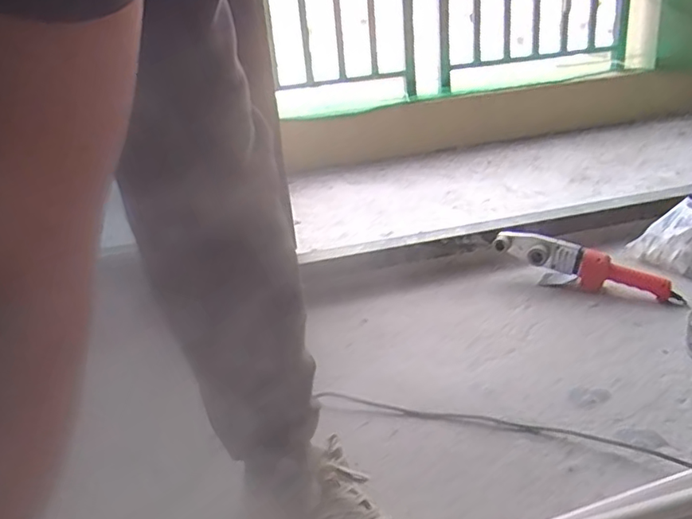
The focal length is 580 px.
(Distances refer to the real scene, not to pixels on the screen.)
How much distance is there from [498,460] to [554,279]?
1.860ft

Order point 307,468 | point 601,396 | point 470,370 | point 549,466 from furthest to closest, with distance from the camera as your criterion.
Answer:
point 470,370 → point 601,396 → point 549,466 → point 307,468

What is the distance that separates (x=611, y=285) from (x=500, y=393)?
1.321 ft

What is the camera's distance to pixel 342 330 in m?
1.133

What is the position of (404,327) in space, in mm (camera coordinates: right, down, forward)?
(113, 132, 1134)

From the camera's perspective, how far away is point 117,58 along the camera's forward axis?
250mm

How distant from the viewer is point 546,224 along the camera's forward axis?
4.238ft

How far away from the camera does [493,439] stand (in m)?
0.805

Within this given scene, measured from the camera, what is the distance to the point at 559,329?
1088 mm

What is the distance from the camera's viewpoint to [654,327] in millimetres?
1031

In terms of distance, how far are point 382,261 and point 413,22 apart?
1.541 metres

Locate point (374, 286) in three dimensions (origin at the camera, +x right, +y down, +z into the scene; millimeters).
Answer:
(60, 58, 1226)

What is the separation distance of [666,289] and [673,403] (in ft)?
1.045

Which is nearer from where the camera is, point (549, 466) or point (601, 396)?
point (549, 466)

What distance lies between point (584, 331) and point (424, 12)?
1.805 m

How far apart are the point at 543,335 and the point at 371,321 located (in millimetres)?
324

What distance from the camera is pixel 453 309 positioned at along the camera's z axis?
1.182 meters

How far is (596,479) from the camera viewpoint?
2.408 ft

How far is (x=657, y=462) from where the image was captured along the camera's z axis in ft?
2.415

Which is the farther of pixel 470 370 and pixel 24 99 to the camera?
pixel 470 370

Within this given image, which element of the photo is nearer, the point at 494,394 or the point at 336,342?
the point at 494,394

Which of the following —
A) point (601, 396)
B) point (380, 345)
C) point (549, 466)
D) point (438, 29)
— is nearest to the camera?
point (549, 466)

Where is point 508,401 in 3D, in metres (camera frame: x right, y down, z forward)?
(0.250, 0.219, 0.899)
